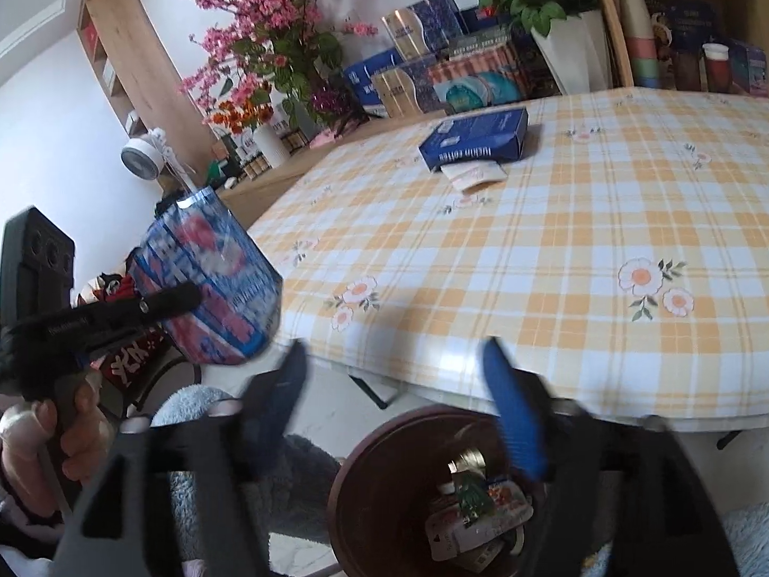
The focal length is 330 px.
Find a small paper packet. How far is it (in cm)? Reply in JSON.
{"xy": [475, 172], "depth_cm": 40.1}
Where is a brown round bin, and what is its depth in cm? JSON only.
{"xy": [364, 517], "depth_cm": 33.9}
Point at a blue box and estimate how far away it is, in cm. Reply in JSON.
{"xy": [475, 141], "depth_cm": 41.6}
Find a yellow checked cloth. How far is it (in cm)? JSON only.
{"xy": [607, 241], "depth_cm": 24.2}
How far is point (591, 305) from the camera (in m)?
0.21
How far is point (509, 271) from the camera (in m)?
0.27
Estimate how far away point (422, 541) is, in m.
0.39
